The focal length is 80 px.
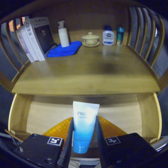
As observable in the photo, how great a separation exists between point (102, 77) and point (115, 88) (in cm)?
5.2

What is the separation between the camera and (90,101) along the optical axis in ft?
0.95

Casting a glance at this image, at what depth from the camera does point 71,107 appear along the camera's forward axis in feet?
0.93

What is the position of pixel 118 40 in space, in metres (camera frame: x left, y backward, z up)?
(-0.187, -0.333, 0.273)

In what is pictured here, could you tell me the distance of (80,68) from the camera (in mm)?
245

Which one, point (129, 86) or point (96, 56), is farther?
point (96, 56)

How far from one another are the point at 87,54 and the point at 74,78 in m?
0.15

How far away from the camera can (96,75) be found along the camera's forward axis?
22.1cm

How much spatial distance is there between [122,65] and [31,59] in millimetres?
402

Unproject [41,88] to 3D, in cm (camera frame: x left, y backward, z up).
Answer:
(12.6, -20.9, -1.6)

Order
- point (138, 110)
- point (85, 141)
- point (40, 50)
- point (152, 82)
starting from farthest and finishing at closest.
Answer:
point (40, 50), point (138, 110), point (152, 82), point (85, 141)

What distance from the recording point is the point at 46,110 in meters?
0.28

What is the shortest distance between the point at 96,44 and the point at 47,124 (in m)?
0.46

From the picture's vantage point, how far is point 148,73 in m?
0.21

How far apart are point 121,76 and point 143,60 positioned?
0.16 metres

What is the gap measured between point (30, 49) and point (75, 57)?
216 millimetres

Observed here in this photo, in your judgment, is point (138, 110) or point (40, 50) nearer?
point (138, 110)

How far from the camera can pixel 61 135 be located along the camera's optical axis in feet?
0.24

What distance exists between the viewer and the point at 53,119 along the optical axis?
254mm

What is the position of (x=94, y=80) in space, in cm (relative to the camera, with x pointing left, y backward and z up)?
(-2.8, -20.8, 1.0)

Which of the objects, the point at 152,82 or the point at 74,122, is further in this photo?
the point at 152,82

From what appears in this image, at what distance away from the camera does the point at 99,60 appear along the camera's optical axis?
26.6cm

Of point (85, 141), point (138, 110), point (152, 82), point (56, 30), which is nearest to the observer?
point (85, 141)
